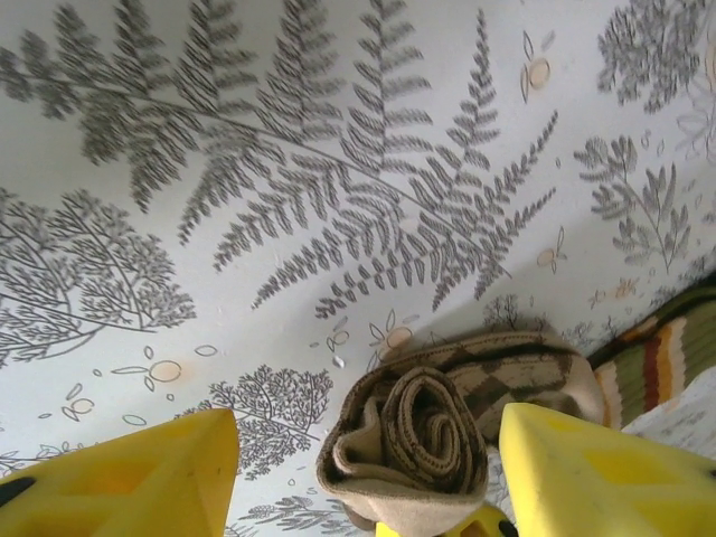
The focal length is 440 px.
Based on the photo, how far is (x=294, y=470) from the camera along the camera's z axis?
0.620 ft

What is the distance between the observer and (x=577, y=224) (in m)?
0.170

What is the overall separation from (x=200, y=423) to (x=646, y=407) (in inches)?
11.25

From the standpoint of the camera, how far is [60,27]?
0.273 ft

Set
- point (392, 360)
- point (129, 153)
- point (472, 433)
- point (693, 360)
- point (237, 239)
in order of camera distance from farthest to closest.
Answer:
point (693, 360)
point (392, 360)
point (472, 433)
point (237, 239)
point (129, 153)

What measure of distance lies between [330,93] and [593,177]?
0.349ft

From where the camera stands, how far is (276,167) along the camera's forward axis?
0.113 metres

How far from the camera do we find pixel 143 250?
0.112 m

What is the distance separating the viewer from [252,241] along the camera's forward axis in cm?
12.2

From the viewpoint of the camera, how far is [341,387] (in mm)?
170

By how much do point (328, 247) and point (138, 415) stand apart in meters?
0.084

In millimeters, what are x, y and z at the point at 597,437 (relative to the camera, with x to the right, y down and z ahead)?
(40, 29, 74)

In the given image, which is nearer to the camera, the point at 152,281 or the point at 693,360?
the point at 152,281

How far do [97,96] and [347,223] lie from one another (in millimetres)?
69

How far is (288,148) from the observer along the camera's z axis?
11.2cm

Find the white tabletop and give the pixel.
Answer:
(168,168)

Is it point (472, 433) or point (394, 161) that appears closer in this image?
point (394, 161)

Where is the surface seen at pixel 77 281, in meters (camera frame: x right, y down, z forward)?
(-0.073, 0.003, 0.110)
